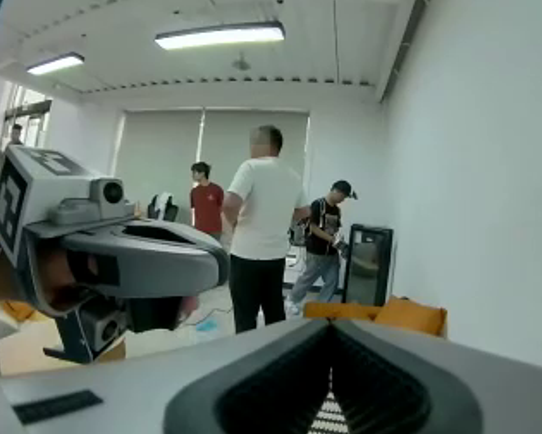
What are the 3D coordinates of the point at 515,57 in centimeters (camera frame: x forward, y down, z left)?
(44.6, -45.3, -66.4)

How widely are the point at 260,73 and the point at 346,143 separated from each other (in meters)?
1.450

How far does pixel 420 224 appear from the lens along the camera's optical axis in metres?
1.374

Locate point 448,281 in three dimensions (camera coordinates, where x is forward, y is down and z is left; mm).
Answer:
(912, 288, -722)

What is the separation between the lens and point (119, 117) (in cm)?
421.9

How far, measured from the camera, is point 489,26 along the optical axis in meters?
0.557

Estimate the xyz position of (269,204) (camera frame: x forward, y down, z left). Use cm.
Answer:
(150.4, -7.3, 1.2)

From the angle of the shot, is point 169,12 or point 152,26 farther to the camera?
point 152,26

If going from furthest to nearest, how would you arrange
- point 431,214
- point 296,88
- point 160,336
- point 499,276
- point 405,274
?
point 296,88 > point 160,336 > point 405,274 > point 431,214 > point 499,276

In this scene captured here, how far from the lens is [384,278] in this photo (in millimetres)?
2111

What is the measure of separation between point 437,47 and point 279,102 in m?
2.490

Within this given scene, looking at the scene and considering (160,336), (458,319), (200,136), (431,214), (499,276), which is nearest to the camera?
(499,276)

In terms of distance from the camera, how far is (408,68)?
1833 millimetres

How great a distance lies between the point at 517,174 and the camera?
48.8cm

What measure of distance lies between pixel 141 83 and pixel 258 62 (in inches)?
83.12

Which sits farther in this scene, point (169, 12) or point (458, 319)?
point (169, 12)

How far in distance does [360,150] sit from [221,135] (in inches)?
79.06

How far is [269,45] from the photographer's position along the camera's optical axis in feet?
8.049

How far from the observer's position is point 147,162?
4110mm

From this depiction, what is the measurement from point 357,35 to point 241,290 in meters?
2.348

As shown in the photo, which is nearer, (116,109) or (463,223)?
(463,223)

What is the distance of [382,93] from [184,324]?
320.5cm

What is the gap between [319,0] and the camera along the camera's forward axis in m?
1.656
